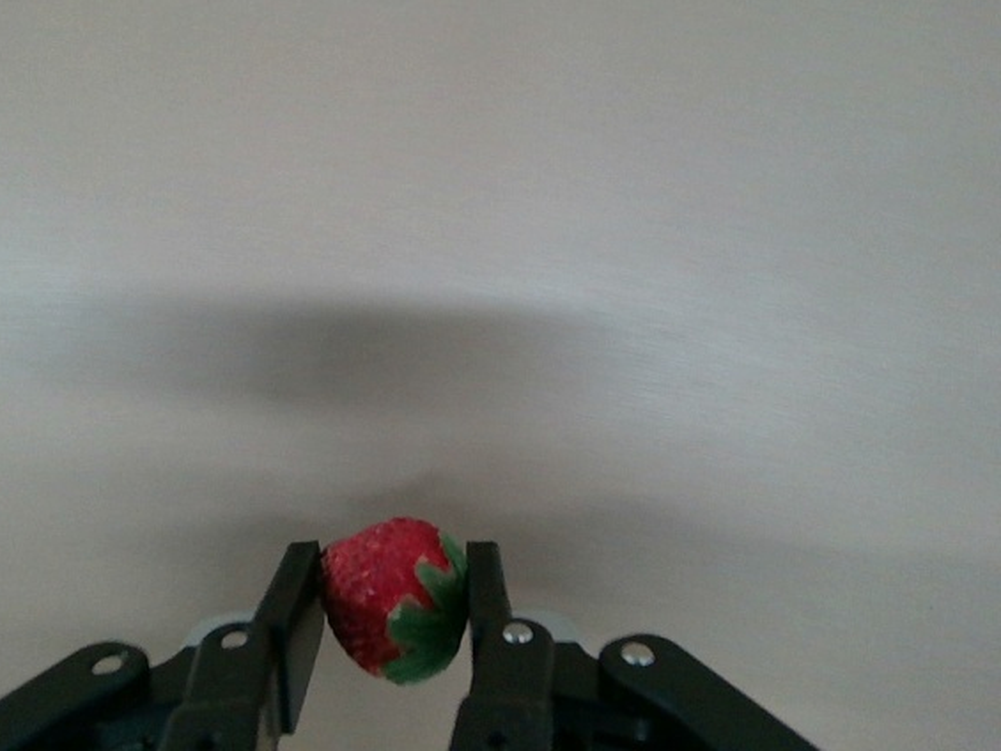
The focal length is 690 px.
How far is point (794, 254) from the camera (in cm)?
20.9
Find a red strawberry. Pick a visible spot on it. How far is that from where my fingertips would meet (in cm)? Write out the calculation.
Where the fingertips would meet: pixel (393, 578), depth: about 16.4 cm
Red strawberry: pixel (395, 610), depth: about 13.1 cm
Ahead = object depth - fingertip depth = 13.1 - 16.4 = -3.3 cm
Right of the fingertips: about 0.3 cm
Down from the fingertips: about -0.6 cm
Distance = sqrt(ahead^2 + right^2 + down^2) = sqrt((-3.3)^2 + 0.3^2 + (-0.6)^2) = 3.4 cm
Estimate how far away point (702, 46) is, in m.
0.213
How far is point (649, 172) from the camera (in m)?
0.214
